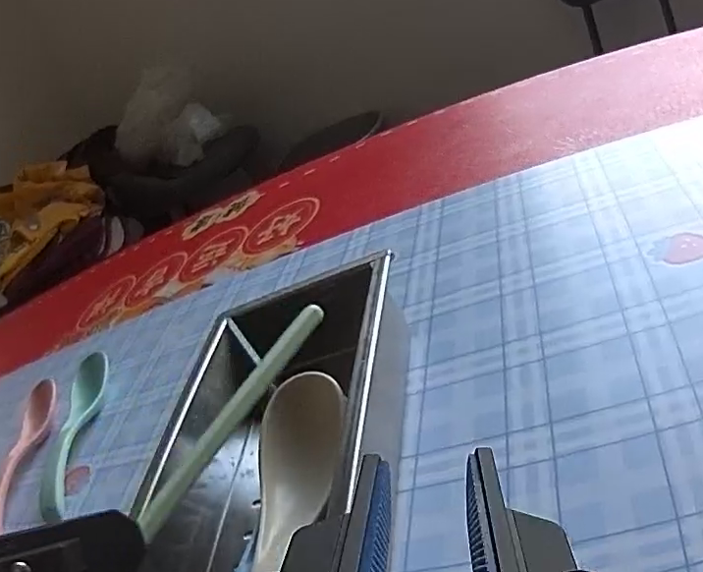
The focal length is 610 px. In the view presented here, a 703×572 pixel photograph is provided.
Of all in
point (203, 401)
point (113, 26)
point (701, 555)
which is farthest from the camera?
point (113, 26)

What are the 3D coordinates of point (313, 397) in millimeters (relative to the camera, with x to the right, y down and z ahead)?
(-15, 42, 226)

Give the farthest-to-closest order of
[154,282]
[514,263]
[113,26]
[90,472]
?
[113,26], [154,282], [90,472], [514,263]

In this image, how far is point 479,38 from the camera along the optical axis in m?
1.161

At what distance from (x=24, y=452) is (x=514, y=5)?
114.7cm

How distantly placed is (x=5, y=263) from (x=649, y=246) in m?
1.003

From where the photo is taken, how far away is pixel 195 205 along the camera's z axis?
1.150 m

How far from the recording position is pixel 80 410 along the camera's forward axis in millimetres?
380

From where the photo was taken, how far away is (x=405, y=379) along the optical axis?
0.253 m

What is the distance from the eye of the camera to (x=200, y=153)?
117.3cm

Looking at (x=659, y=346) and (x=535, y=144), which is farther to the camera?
(x=535, y=144)

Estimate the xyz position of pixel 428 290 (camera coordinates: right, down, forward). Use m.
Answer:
(0.039, 0.002, 0.307)

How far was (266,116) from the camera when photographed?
1.336m

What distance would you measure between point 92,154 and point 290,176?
76.6cm

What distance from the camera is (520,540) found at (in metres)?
0.087

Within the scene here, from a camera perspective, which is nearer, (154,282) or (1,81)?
(154,282)

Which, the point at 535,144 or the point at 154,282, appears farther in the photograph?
the point at 154,282

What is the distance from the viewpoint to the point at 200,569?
21.3cm

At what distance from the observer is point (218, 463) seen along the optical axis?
244mm

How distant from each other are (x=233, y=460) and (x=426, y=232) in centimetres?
18.2

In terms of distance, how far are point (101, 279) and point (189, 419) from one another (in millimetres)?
488

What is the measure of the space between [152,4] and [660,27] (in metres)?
1.090

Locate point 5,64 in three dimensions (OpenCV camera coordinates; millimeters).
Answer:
(-845, -540, 1225)
